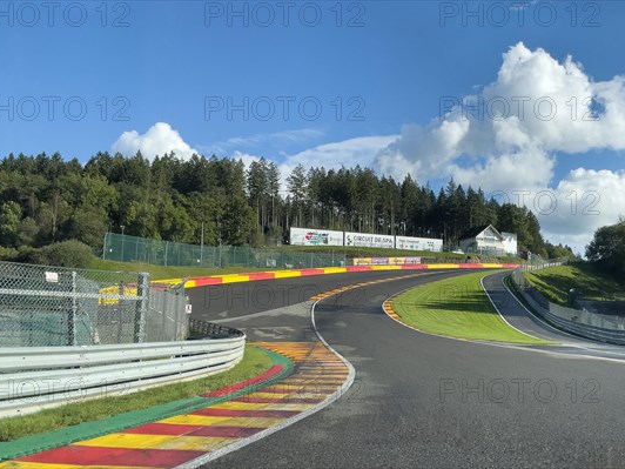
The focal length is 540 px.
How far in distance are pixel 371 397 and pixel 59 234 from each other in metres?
78.9

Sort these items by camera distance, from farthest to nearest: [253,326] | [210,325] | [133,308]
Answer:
[253,326] → [210,325] → [133,308]

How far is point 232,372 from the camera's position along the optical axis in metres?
12.5

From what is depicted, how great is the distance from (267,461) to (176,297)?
30.9 feet

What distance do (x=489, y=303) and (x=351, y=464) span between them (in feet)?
139

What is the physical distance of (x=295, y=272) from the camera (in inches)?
2318

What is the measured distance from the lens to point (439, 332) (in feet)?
88.4

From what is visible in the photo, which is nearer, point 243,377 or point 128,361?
point 128,361

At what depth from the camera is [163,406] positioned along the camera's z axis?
27.4ft

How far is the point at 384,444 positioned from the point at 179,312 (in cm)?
974

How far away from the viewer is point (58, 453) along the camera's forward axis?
5691mm

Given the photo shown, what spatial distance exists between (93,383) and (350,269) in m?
63.9

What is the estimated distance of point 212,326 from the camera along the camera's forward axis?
1986 cm

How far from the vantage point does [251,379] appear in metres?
11.6

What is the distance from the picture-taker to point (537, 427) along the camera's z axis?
270 inches

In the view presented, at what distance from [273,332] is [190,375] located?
1443 cm

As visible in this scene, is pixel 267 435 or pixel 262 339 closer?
pixel 267 435

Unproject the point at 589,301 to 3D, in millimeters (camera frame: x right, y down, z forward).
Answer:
(36059, 8744, 69776)

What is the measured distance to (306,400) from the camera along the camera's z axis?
28.8 feet

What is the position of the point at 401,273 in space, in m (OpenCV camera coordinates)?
(11.46, 5.02, 69.42)

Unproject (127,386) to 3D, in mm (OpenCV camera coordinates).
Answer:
(-3084, 2530, 9033)

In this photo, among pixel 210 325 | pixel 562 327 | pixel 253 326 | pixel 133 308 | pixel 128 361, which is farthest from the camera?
pixel 562 327

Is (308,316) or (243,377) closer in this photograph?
(243,377)
